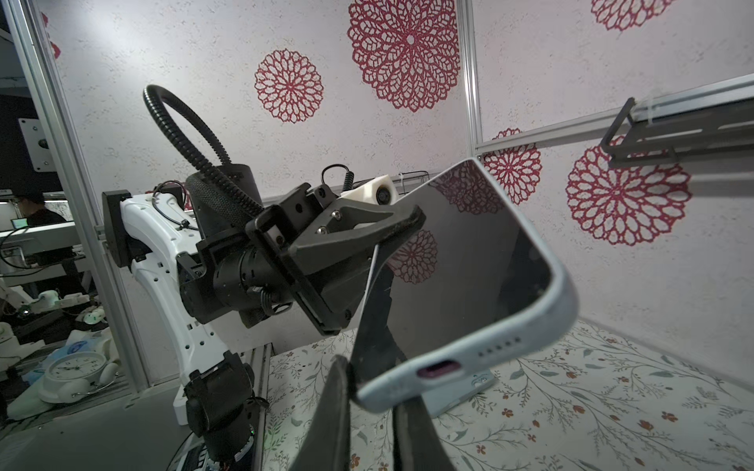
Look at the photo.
(1) In which direction, left or right, would the pale blue-grey phone case near (513, 338) travel across the frame if it were taken away from the middle?
Solution: right
(2) Would you need to add to the pale blue-grey phone case near (513, 338)'s x-coordinate to reach the centre's x?
Solution: no
